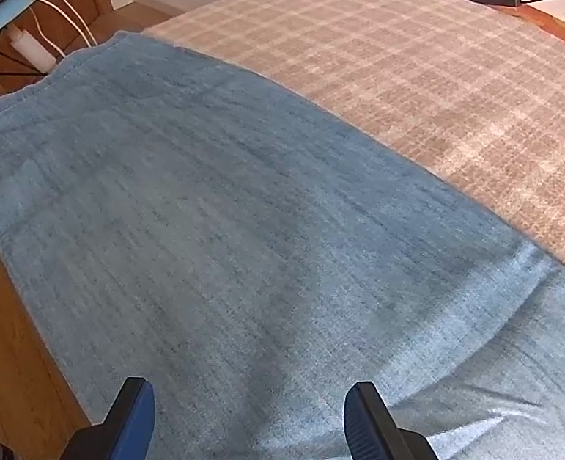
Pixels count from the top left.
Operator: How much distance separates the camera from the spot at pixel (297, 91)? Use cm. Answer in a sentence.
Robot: The distance between the lens and the spot at pixel (297, 91) is 35.0 cm.
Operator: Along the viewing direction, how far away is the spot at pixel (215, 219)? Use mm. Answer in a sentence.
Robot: The range from the camera to the spot at pixel (215, 219) is 260 mm.
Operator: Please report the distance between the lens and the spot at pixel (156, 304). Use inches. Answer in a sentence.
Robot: The distance between the lens and the spot at pixel (156, 304) is 8.9 in.
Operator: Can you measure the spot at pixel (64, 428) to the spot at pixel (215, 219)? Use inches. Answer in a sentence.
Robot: The segment joining the spot at pixel (64, 428) and the spot at pixel (215, 219) has a length of 19.2 in.
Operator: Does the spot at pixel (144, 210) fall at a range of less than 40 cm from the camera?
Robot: Yes
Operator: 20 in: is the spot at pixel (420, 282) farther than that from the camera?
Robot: No
